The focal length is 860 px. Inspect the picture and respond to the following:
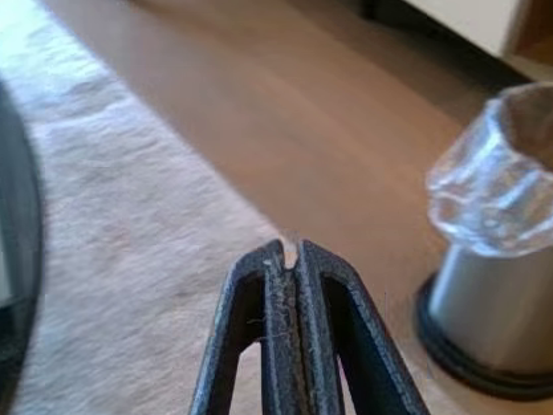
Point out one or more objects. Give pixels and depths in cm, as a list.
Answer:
- trash bin (540, 239): 80.4 cm

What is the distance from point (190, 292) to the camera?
110.8 centimetres

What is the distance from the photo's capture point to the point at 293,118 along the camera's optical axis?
1442 millimetres

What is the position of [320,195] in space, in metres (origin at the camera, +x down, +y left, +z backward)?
(-0.013, -0.062, -1.295)

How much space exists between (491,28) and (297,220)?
46.2 cm

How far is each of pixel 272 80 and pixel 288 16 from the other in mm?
226

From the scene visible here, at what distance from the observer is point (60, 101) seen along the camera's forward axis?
1405 mm

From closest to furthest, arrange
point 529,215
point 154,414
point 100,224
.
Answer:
point 529,215 → point 154,414 → point 100,224

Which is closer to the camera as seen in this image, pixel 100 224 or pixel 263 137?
pixel 100 224

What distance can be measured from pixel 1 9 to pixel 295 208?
725 mm

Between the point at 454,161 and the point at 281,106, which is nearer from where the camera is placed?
the point at 454,161

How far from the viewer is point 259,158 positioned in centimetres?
135.1

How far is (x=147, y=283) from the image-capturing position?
111.3 cm

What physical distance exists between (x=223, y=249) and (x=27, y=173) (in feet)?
2.091

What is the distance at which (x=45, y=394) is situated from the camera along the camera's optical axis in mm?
960

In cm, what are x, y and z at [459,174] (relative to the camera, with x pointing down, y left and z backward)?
(-3.0, -18.1, -89.5)

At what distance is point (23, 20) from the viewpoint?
5.213 ft

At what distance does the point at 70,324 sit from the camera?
3.436ft
